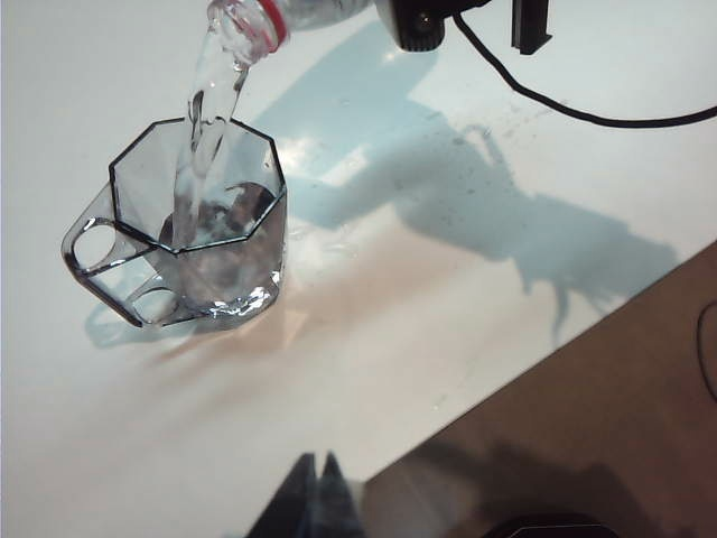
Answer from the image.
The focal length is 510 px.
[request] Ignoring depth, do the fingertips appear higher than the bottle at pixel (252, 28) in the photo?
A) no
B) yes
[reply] A
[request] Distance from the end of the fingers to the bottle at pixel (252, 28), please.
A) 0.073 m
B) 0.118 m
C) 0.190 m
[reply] C
